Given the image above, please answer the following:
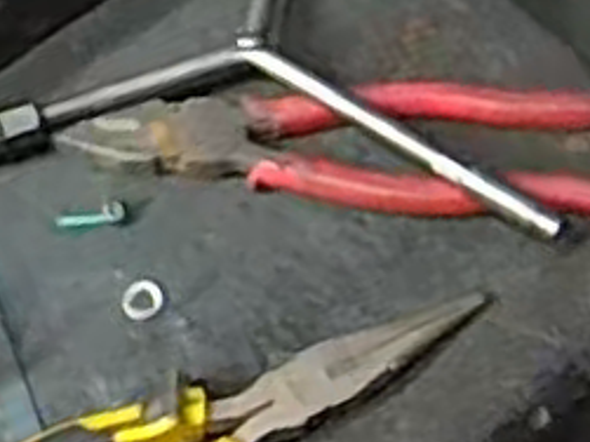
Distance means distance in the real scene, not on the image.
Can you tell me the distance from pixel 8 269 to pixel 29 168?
0.126ft

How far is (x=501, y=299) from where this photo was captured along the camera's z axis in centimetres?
51.7

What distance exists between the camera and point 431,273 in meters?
0.523

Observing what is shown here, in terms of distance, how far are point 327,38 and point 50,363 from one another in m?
0.167

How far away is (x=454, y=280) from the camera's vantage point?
52.1 centimetres

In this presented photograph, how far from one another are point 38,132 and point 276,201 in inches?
3.50

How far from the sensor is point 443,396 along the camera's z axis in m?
0.501

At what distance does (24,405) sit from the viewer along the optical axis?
1.638ft

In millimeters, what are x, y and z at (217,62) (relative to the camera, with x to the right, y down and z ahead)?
(-29, -58, 542)

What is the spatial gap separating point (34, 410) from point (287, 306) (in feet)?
0.305

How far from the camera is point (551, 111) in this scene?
531mm

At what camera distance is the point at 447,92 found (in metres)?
0.536

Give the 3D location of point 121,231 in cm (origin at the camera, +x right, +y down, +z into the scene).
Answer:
(-6.2, 0.4, 52.9)

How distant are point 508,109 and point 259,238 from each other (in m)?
0.101

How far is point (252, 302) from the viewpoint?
51.8 centimetres

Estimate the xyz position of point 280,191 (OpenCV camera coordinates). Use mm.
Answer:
(-5, -11, 535)

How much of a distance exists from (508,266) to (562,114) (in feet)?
0.193

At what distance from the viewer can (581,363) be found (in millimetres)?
507
